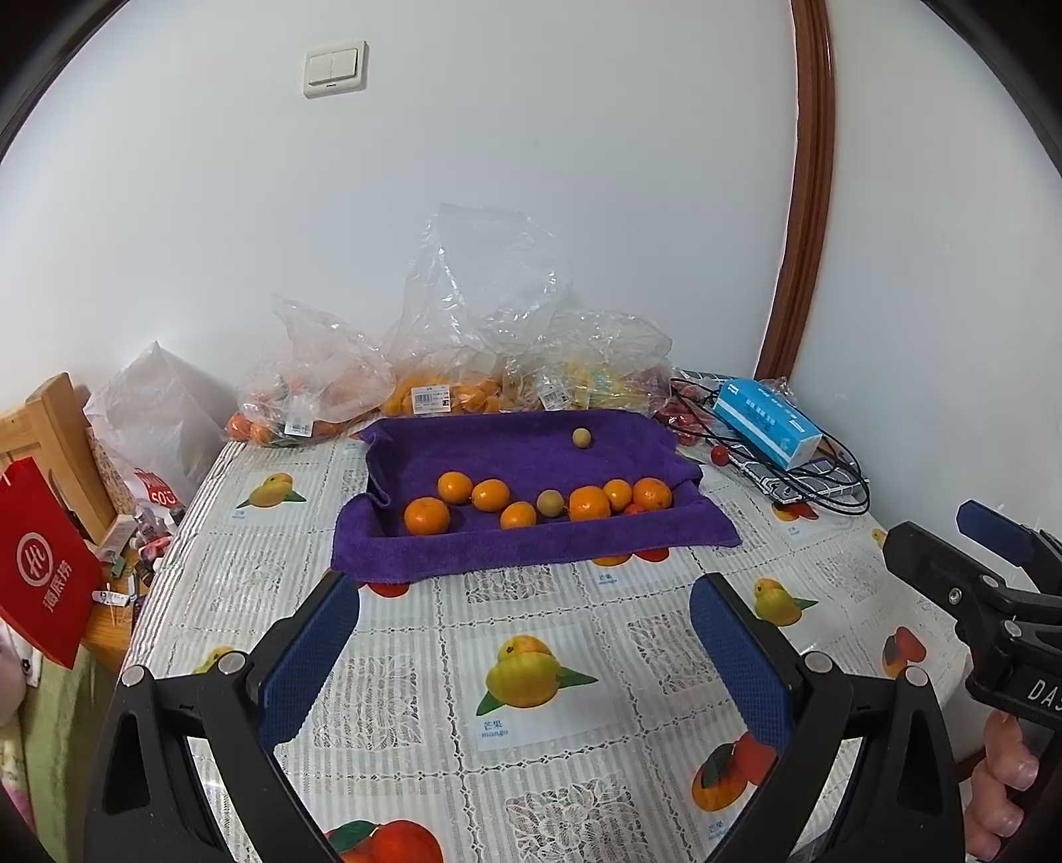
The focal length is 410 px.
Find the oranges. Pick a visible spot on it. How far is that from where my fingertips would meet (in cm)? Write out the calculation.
Where the fingertips would meet: at (524, 565), depth ≈ 13.1 cm
Oranges: at (588, 503), depth ≈ 37.1 cm
Ahead = object depth - fingertip depth = 37.1 - 13.1 = 24.0 cm
Right of the fingertips ≈ 5.9 cm
Down from the fingertips ≈ 0.6 cm
Distance = sqrt(ahead^2 + right^2 + down^2) = sqrt(24.0^2 + 5.9^2 + 0.6^2) = 24.7 cm
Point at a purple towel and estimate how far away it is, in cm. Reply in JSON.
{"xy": [531, 542], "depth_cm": 34.3}
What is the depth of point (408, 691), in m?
0.245
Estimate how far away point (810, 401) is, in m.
0.641
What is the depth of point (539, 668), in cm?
26.9
